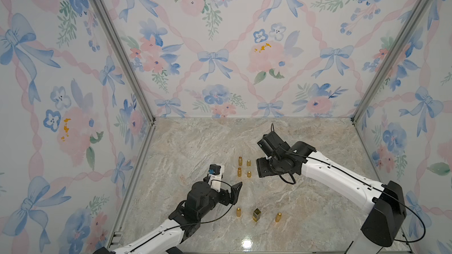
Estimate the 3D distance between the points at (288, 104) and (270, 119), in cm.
12.8
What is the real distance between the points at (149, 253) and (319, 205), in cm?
69.2
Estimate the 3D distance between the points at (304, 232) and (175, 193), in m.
0.56
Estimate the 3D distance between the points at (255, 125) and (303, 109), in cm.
29.3
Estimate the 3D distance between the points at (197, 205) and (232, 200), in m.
0.15
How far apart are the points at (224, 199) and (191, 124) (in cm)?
59.9
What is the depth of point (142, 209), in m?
0.90
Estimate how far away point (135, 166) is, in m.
1.09
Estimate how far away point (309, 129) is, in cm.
118.7
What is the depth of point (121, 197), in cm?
98.2
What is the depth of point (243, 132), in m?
1.17
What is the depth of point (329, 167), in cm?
52.5
